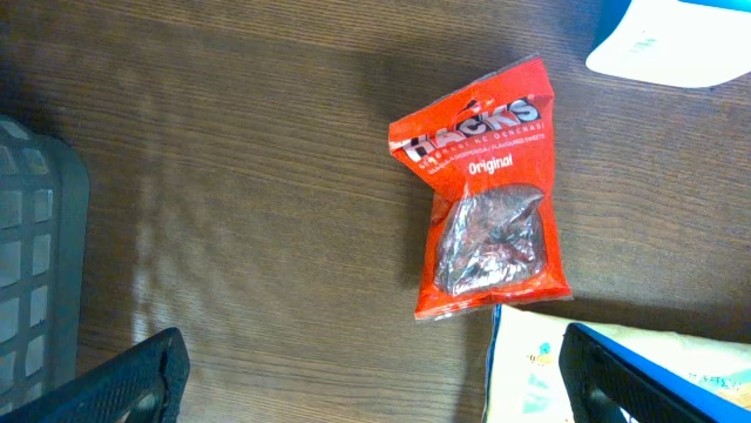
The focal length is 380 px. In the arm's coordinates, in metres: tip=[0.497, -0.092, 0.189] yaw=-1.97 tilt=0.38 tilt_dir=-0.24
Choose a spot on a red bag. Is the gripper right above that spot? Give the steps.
Red bag: at (473, 142)
Going straight down, the gripper lands at: (391, 235)
Gap right in the image ≈ 0.048 m
Gap up in the image ≈ 0.064 m
Image right, in the arm's axes = (cos(yaw), sin(yaw)) = (cos(-1.97), sin(-1.97)) = (-0.389, -0.921)
Image up, in the arm's axes = (-sin(yaw), cos(yaw)) = (0.921, -0.389)
Move = gap right × image right + gap up × image up = 0.048 × (-0.389, -0.921) + 0.064 × (0.921, -0.389) = (0.040, -0.069) m
Goal = tip + move = (0.497, -0.092) + (0.040, -0.069) = (0.537, -0.161) m
Length of the move = √(0.040² + (-0.069)²) = 0.080 m
Lined up (within 0.02 m)? 0.080 ≥ 0.02, so no
